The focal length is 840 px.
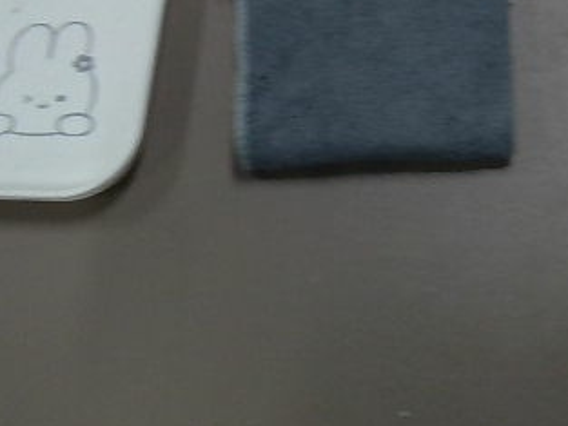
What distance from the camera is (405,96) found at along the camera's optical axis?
0.363 metres

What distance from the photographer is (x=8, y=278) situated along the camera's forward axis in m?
0.374

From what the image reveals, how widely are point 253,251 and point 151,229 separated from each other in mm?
47

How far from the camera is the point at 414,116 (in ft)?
1.178

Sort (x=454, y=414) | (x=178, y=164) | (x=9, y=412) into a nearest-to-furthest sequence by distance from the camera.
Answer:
1. (x=454, y=414)
2. (x=9, y=412)
3. (x=178, y=164)

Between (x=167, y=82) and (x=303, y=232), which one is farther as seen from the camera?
(x=167, y=82)

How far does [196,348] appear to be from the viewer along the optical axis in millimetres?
350

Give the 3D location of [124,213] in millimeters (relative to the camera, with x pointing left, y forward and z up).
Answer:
(71, 375, 0)

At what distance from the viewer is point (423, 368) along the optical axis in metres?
0.333

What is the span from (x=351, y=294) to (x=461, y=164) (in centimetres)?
7.5

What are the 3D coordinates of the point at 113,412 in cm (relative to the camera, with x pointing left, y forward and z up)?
(7.0, 34.6, -8.2)

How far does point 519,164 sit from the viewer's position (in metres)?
0.356

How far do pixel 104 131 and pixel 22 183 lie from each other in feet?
0.143

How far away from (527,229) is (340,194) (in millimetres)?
80

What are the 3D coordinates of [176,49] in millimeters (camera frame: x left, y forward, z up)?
(50, 398, 77)

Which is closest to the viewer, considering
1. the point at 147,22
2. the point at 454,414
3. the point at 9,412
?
the point at 454,414

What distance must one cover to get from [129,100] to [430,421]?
0.197 m

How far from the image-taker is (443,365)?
332 millimetres

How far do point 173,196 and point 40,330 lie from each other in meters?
0.081

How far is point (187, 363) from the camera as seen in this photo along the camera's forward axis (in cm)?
34.8

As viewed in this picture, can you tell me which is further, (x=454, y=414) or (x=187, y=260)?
(x=187, y=260)

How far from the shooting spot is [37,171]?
1.266ft

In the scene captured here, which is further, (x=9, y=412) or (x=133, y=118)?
(x=133, y=118)
